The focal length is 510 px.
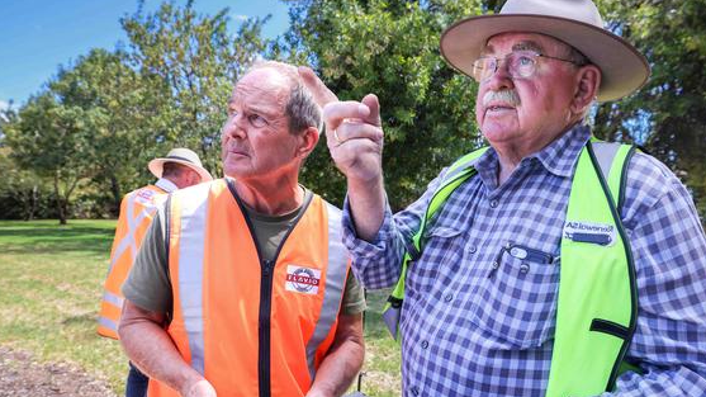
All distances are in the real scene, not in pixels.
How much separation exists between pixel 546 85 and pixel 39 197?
52.5m

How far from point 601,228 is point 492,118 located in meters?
0.56

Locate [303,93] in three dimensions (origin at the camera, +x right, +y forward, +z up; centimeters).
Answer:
(-23, 233, 48)

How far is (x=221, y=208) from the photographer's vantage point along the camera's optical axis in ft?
7.36

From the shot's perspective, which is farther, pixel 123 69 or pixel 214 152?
pixel 123 69

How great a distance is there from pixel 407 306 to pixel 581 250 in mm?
700

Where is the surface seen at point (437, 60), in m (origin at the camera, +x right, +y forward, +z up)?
(1.88, 11.18, 3.06)

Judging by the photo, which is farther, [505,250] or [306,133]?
[306,133]

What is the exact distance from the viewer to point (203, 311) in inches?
80.6

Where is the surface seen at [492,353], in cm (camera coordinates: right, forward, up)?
(41, 149, -45)

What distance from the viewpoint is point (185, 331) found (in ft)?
6.72

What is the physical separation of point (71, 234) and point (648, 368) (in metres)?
33.1

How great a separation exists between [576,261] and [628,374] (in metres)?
0.31

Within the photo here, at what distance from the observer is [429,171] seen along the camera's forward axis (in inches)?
500

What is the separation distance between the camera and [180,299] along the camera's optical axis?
6.77 ft

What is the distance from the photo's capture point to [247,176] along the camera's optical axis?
2.22 m

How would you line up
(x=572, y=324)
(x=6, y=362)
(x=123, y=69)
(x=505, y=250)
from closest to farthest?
1. (x=572, y=324)
2. (x=505, y=250)
3. (x=6, y=362)
4. (x=123, y=69)

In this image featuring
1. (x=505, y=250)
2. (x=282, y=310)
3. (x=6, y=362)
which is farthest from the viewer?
(x=6, y=362)

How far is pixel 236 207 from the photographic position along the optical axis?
7.43 ft

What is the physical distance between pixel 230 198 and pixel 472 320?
48.4 inches

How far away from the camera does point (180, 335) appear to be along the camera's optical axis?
6.75 ft

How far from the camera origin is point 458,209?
6.14 ft

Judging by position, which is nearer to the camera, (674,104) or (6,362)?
(6,362)
